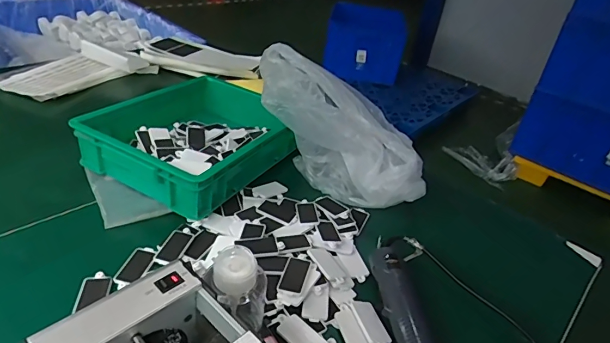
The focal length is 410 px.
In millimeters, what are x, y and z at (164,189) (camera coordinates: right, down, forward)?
(-206, 27, 608)

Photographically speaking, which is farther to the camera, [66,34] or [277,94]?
[66,34]

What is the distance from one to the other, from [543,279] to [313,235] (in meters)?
0.464

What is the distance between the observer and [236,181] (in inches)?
26.30

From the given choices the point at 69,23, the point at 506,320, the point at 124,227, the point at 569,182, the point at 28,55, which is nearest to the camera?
the point at 506,320

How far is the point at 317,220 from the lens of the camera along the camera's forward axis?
0.639 metres

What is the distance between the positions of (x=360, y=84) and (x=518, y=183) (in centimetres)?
115.9

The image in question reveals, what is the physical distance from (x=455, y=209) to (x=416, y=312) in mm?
378

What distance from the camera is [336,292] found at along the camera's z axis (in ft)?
1.771

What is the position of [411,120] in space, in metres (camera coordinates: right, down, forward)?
(0.626, -0.302, 2.436)

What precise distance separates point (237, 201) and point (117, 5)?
1.289 m

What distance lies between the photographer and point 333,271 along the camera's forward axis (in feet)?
1.839

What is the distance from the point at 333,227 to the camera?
638mm

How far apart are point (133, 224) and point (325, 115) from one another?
1.045ft

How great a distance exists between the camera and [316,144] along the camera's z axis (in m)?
0.685

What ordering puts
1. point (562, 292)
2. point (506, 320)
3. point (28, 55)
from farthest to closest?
point (28, 55)
point (562, 292)
point (506, 320)

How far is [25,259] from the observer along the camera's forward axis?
52.9cm

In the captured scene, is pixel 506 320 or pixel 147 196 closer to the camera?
pixel 506 320

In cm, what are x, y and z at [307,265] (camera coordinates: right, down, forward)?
(0.4, 12.6, 55.1)

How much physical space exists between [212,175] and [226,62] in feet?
1.890

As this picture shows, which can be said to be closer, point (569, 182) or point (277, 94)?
point (277, 94)

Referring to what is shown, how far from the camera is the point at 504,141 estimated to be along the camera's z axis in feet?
8.242

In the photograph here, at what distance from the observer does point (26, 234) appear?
566mm
